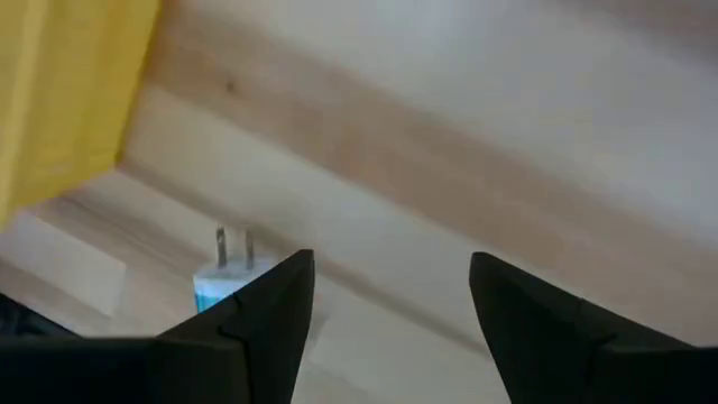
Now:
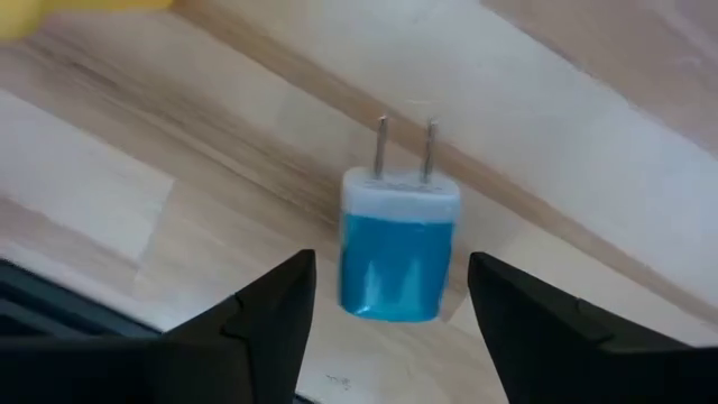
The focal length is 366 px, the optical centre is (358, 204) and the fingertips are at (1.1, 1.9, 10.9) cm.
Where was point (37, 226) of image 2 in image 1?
[56, 294]
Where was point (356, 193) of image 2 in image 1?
[199, 283]
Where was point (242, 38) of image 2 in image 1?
[158, 182]
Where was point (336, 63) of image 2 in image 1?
[212, 193]
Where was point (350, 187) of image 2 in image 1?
[196, 280]
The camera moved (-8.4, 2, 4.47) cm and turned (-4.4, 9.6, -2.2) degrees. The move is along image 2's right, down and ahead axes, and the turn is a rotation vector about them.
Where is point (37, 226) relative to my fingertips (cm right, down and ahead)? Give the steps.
In image 1: (56, 294)
Lens distortion: small
Without the rotation = (56, 294) rotated by (4.4, -9.6, 2.2) degrees = (-62, 263)
Shift in x = -62 - 37 = -99 px
Pixels from centre = -62 - 358 = -420 px
Depth = (focal length * move right - pixels from centre * move ahead) / shift = (366 * (-8.4) - (-420) * 4.47) / (-99) = (-3074.4 - (-1877.4)) / (-99) = -1197 / (-99) = 12.1 cm
Right of the camera ~ -10.8 cm
Down from the camera ~ 0.7 cm
From the fingertips = (right, down, depth) - fingertips = (-10.8, 0.7, 12.1) - (1.1, 1.9, 10.9) = (-11.9, -1.2, 1.2) cm
If I closed now, would that point be between the fingertips? no
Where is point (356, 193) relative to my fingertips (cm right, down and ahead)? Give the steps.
In image 1: (199, 283)
Lens distortion: small
Without the rotation = (199, 283) rotated by (4.4, -9.6, 2.2) degrees = (120, 252)
Shift in x = 120 - 356 = -236 px
Pixels from centre = 120 - 358 = -238 px
Depth = (focal length * move right - pixels from centre * move ahead) / shift = (366 * (-8.4) - (-238) * 4.47) / (-236) = (-3074.4 - (-1063.86)) / (-236) = -2010.54 / (-236) = 8.5 cm
Right of the camera = (x - centre x) * depth / focal length = (356 - 358) * 8.5 / 366 = 0.0 cm
Down from the camera = (y - centre y) * depth / focal length = (193 - 204) * 8.5 / 366 = -0.3 cm
From the fingertips = (right, down, depth) - fingertips = (0.0, -0.3, 8.5) - (1.1, 1.9, 10.9) = (-1.1, -2.2, -2.4) cm
If I closed now, would that point be between the fingertips? no
